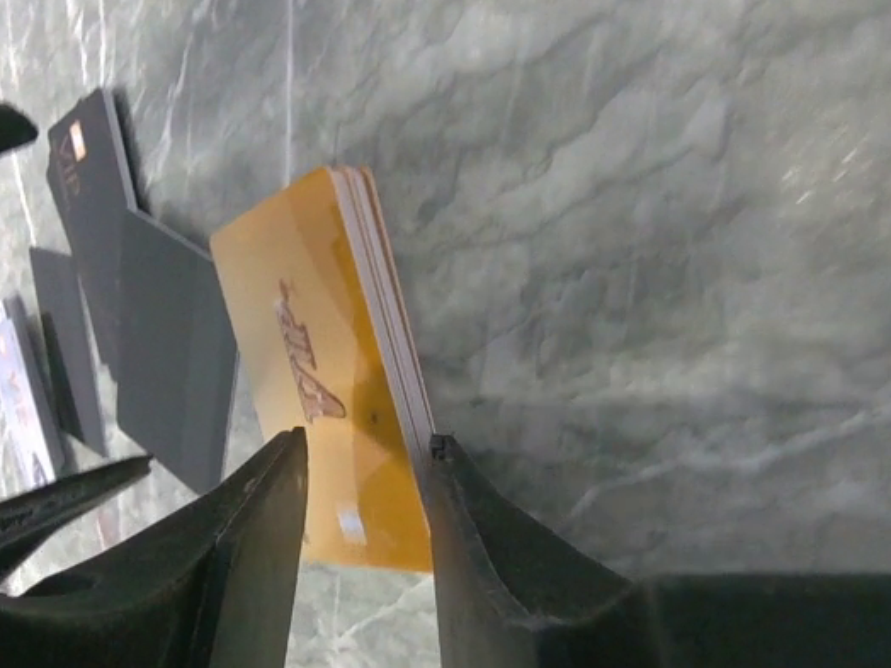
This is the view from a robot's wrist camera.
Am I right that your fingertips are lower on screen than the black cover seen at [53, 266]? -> yes
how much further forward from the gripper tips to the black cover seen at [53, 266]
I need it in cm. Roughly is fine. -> about 14 centimetres
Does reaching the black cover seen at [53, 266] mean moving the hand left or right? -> left
